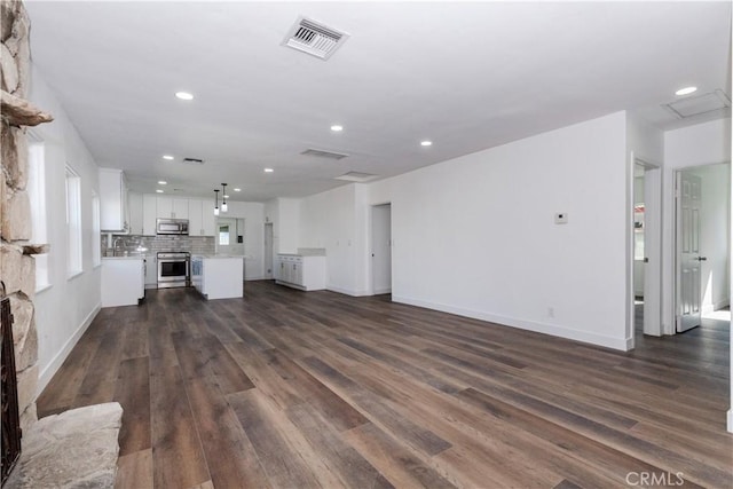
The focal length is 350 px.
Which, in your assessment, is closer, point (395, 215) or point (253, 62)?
point (253, 62)

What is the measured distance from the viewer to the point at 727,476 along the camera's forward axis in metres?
1.70

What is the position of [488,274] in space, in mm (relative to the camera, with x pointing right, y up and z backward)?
(1726, -421, -4934)

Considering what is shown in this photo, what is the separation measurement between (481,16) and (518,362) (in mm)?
2854

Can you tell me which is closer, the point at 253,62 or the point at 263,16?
the point at 263,16

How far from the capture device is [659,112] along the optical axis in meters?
3.64

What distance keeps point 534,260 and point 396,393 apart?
2703 mm

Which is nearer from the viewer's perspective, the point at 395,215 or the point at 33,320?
the point at 33,320

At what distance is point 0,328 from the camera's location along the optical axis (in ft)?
4.79

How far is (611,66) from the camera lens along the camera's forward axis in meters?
2.67

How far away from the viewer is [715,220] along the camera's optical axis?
564cm

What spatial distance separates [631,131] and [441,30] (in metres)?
2.75

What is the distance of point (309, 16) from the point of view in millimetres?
2061

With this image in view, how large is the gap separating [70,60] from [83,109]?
44.1 inches

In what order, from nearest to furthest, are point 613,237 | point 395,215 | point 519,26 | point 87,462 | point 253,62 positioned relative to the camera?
point 87,462 < point 519,26 < point 253,62 < point 613,237 < point 395,215

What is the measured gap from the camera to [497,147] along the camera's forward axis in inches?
188

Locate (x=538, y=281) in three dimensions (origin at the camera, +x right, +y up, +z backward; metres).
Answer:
(2.14, -0.45, -4.32)

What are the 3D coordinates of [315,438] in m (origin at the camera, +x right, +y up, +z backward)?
(-0.30, -1.15, -2.06)

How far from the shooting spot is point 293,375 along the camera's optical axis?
3.05 m

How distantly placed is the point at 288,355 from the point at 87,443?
202 centimetres

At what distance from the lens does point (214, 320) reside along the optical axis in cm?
521

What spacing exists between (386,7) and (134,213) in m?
9.19

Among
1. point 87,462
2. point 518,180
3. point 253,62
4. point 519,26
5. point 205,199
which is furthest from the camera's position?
point 205,199
